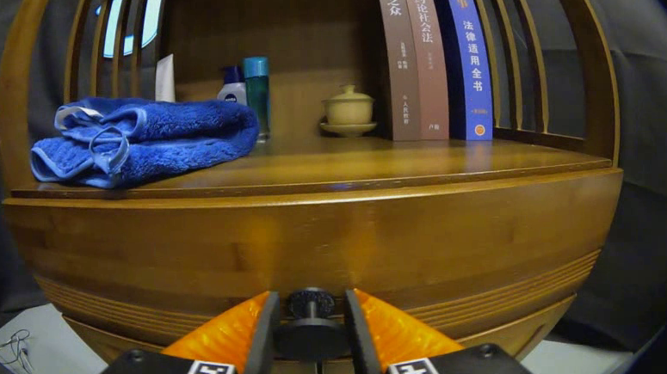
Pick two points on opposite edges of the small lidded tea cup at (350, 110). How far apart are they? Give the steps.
Physical span: about 6.7 cm
Edges: (324, 110), (373, 110)
Apparent span = 373 - 324 = 49 px
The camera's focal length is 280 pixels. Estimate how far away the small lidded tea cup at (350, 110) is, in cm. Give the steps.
Depth = focal length * physical span / apparent span = 280 * 6.7 / 49 = 38.3 cm
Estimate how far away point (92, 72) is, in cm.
24.5
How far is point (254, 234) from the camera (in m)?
0.12
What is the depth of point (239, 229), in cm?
12.4
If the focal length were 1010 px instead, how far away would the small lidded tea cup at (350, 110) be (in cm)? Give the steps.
Depth = focal length * physical span / apparent span = 1010 * 6.7 / 49 = 138.1 cm
